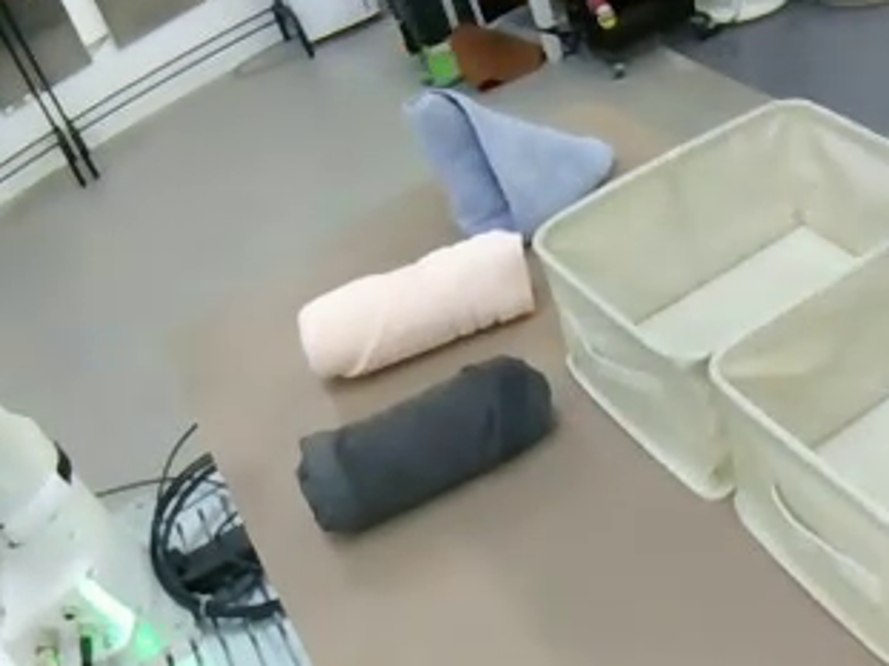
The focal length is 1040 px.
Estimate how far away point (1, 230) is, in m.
3.632
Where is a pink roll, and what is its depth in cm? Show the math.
Position in the image: (375, 321)
Edges: (403, 268), (432, 346)
Span in the image = √((432 − 403)² + (346 − 268)²) = 83 px
Real span ≈ 7.6 cm
Distance = focal length × real span ÷ span in the image = 1040 × 7.6 ÷ 83 = 95.2 cm
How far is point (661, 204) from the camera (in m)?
0.848
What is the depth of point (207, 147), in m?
3.545
